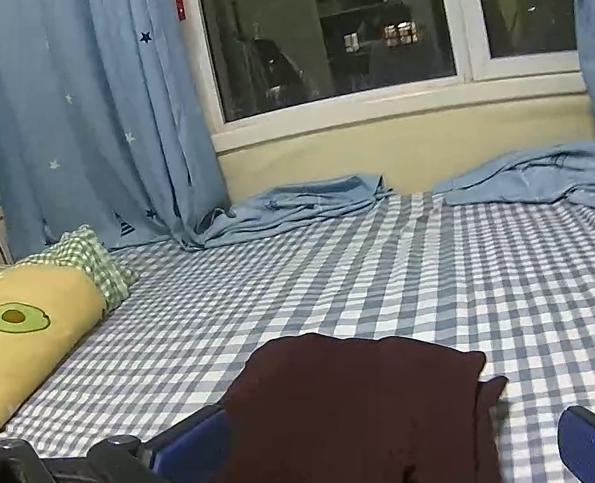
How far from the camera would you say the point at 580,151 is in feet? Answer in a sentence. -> It's roughly 3.7 feet from the lens.
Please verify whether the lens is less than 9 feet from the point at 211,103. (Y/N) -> Y
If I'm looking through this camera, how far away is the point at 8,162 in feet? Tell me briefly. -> Approximately 5.6 feet.
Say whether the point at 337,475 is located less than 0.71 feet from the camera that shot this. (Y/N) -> N
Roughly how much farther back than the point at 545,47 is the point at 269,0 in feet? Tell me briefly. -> Looks like 0.8 feet.
